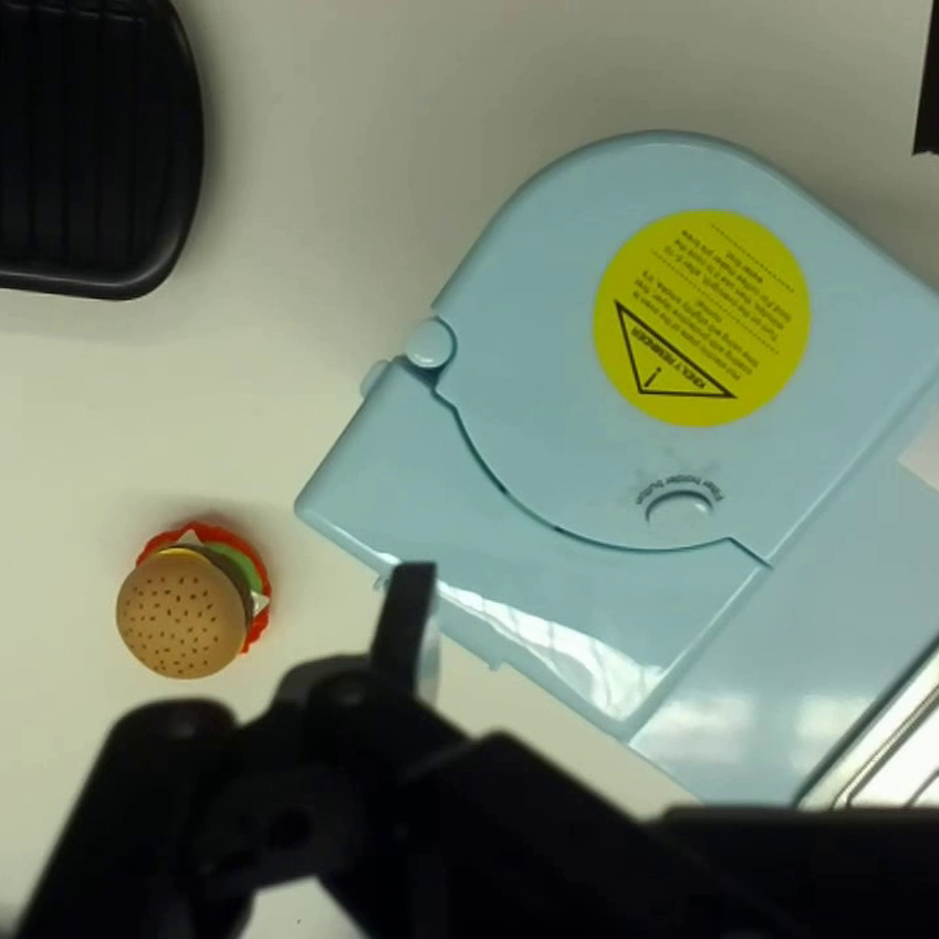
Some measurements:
Prompt: width of the yellow sticker less than 0.09m?
Response: yes

Prompt: which way does the round button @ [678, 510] move in the image to get to the yellow sticker, up or down?
Response: up

